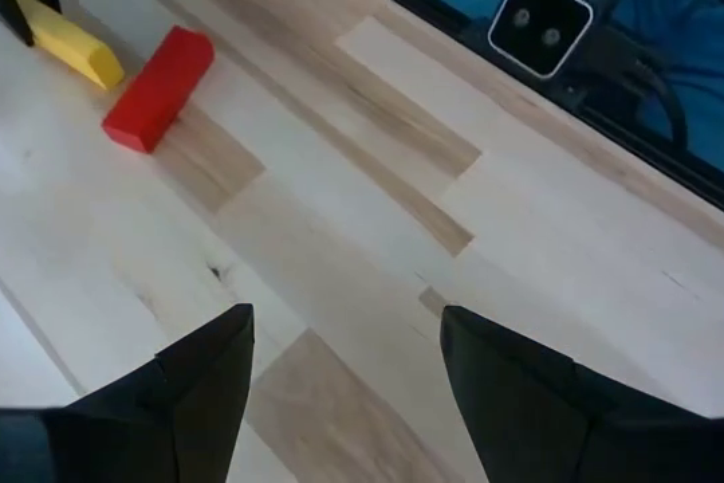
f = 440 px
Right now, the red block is 0.18 metres from the gripper tips.
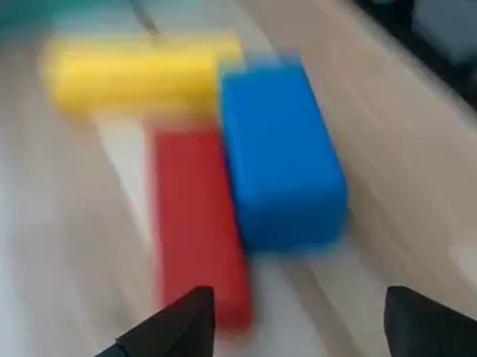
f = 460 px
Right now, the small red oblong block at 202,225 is 0.04 metres from the gripper tips.
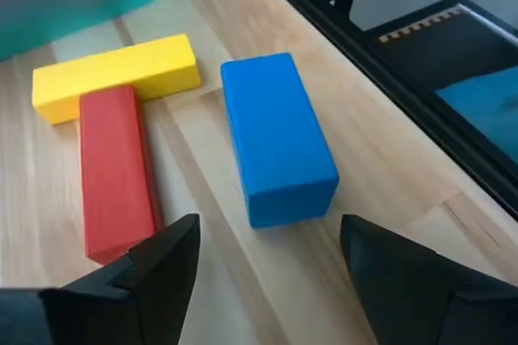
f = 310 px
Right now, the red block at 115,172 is 0.06 metres from the gripper tips.
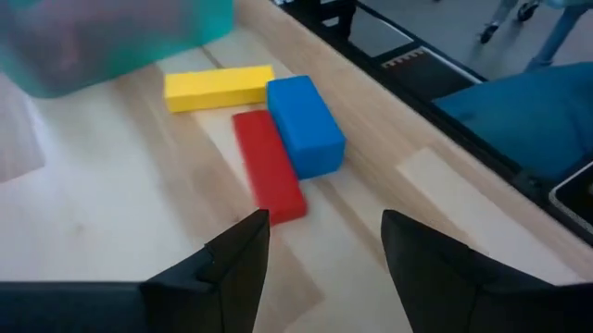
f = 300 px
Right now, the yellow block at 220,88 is 0.14 metres from the gripper tips.
